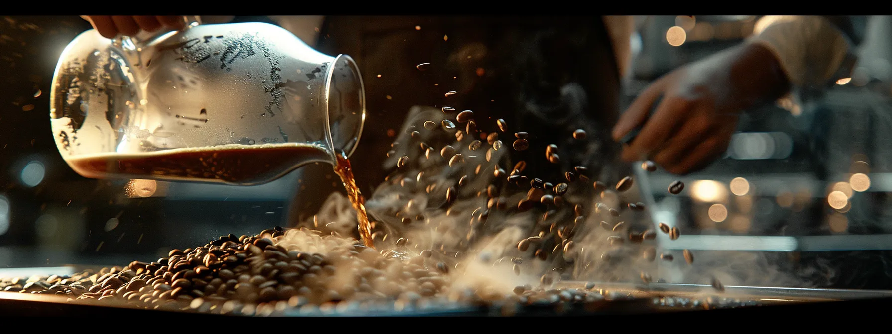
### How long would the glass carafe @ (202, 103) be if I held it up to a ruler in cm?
22.0 centimetres

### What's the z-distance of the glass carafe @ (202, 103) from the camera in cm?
45.2 centimetres

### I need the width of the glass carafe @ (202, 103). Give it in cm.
10.9 centimetres

